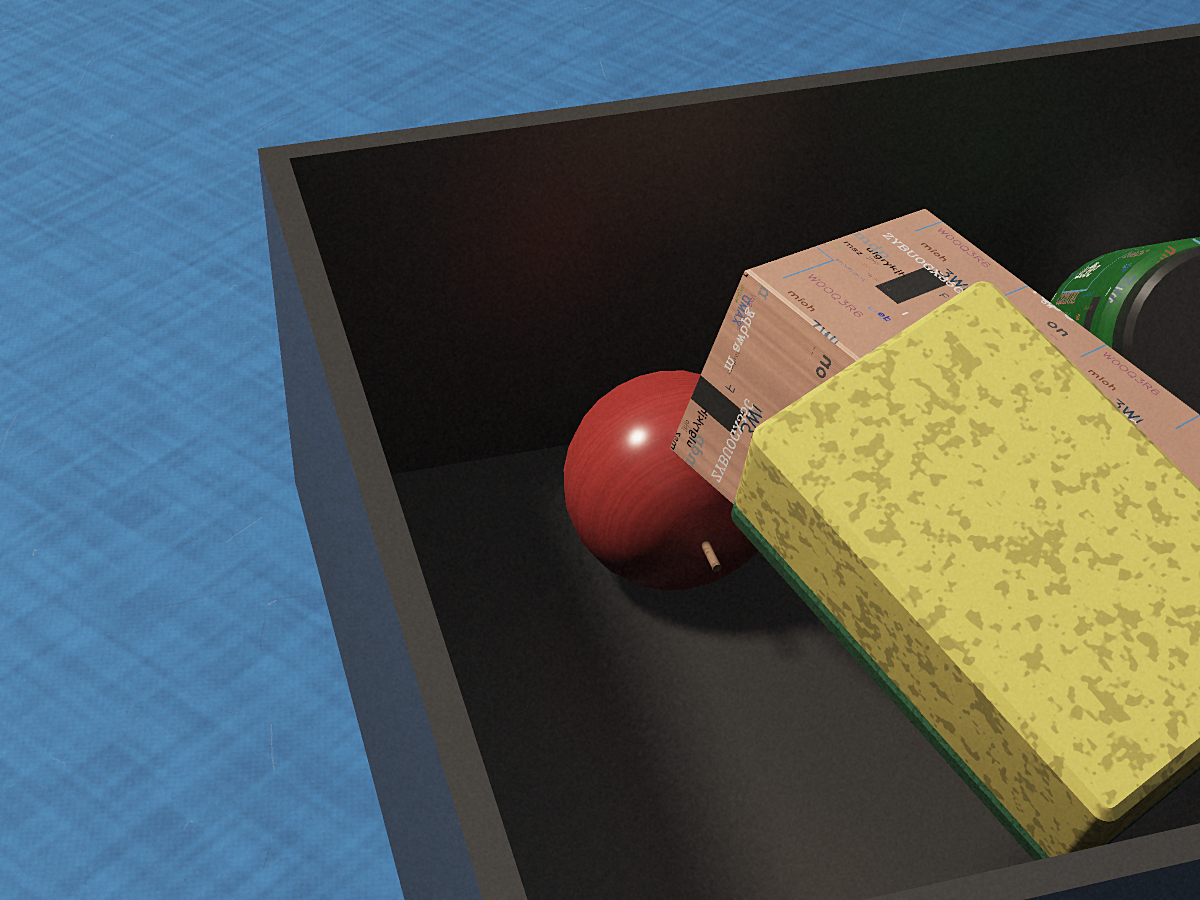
* **less depth (the sponge at pixel (997, 565) vs the spot at pixel (98, 714)):** the sponge at pixel (997, 565)
* **which nearer the spot at pixel (940, 445) vs the spot at pixel (502, 632):** the spot at pixel (940, 445)
* **Euclidean distance the spot at pixel (98, 714) to the spot at pixel (502, 632):** 11.4 centimeters
* **the spot at pixel (925, 429) distance from viewpoint:** 43.4 centimeters
* **the spot at pixel (722, 534) → the spot at pixel (940, 445) length:** 14.4 centimeters
* **which farther the spot at pixel (1126, 142) vs the spot at pixel (867, 878):** the spot at pixel (1126, 142)
